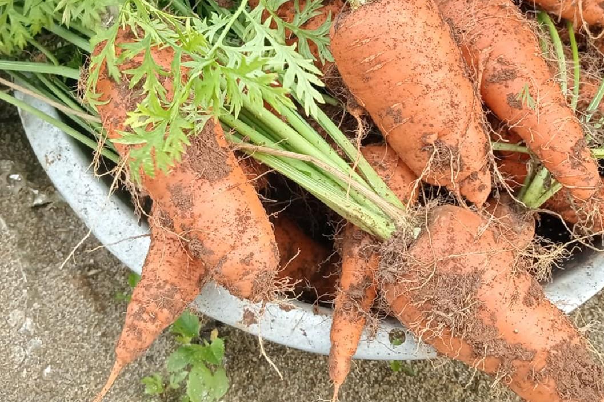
Estimate the distance between the camera and the galvanized metal bowl @ (315, 319).
a) 0.272 metres b) 0.554 metres c) 0.134 metres
-> b) 0.554 metres
What's the camera depth reading for the carrot root @ (518, 79)?
a) 1.250 metres b) 0.571 metres
-> b) 0.571 metres
If I'm looking through this camera, how far away is the carrot @ (201, 191)?
a) 0.538 metres b) 0.828 metres
-> a) 0.538 metres
Distance of the spot at (180, 188) from the lens?
a) 0.538 metres b) 2.135 metres c) 1.072 metres d) 4.253 metres
-> a) 0.538 metres
how far away is the spot at (39, 11) from the galvanized metal bowl @ (315, 319)
a) 0.469 metres b) 0.229 metres
-> b) 0.229 metres
From the camera, how far is the spot at (523, 92)?
a) 0.261 metres b) 0.566 metres
-> b) 0.566 metres
What's the depth to the spot at (39, 11)?
a) 0.547 metres b) 0.785 metres
-> a) 0.547 metres
Estimate the real-world distance between the spot at (523, 92) and the carrot @ (201, 191).
a) 0.086 metres b) 0.410 metres c) 0.039 metres d) 0.188 metres
-> d) 0.188 metres
